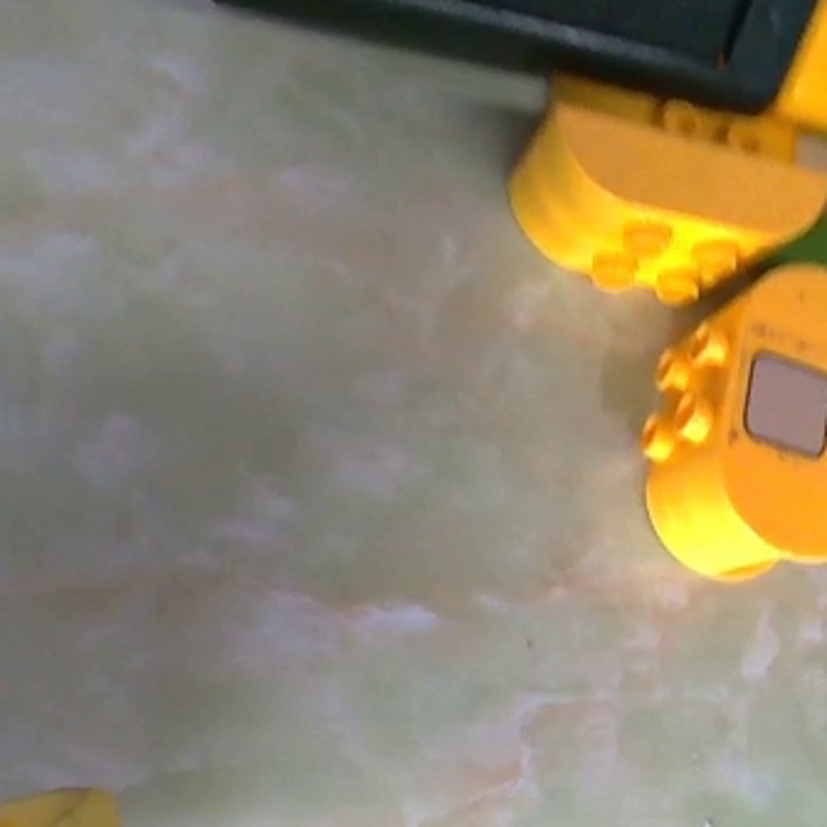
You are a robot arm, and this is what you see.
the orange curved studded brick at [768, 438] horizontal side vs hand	right
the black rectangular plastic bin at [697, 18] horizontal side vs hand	right
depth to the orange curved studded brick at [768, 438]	19.1 cm
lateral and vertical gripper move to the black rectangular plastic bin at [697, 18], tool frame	right 4.1 cm, up 5.8 cm
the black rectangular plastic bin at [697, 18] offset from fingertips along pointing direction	15.2 cm
